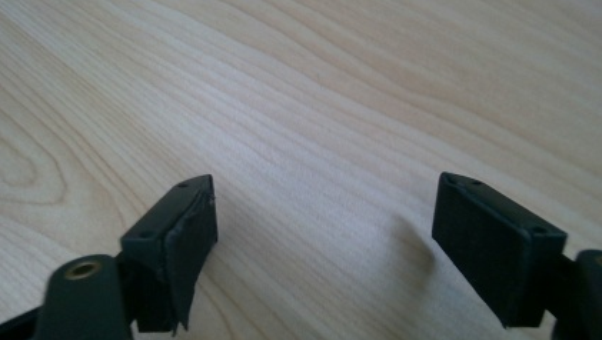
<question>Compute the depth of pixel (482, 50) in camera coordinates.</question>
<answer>I'd estimate 0.160 metres.</answer>
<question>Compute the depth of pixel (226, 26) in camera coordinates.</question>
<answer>I'd estimate 0.153 metres.</answer>
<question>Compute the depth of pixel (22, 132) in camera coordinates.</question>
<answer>I'd estimate 0.120 metres.</answer>
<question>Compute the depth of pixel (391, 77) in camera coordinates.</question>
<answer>I'd estimate 0.146 metres.</answer>
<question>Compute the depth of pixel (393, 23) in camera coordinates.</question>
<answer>I'd estimate 0.164 metres.</answer>
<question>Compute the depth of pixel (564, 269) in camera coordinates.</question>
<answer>I'd estimate 0.064 metres.</answer>
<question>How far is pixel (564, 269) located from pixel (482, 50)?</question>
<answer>Approximately 0.132 metres.</answer>
